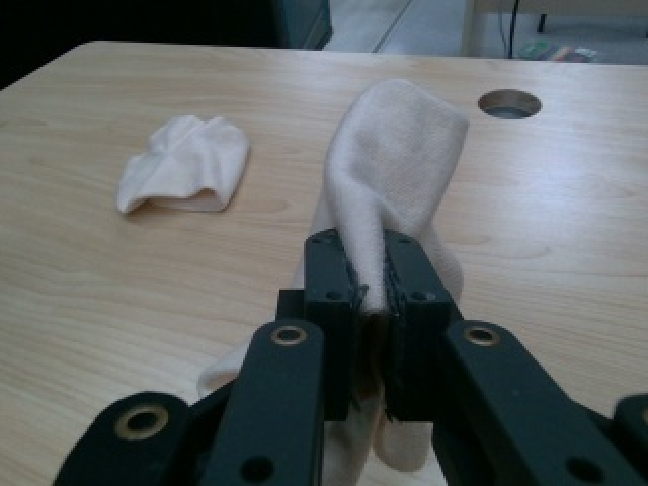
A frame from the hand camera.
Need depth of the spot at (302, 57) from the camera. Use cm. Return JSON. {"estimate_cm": 47.7}
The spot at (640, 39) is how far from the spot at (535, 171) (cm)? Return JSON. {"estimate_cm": 195.0}
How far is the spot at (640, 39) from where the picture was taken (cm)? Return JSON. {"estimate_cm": 172.2}
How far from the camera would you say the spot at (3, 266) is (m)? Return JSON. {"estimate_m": 0.296}
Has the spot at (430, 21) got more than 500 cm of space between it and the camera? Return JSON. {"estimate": false}
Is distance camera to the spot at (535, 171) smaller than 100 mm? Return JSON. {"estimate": false}
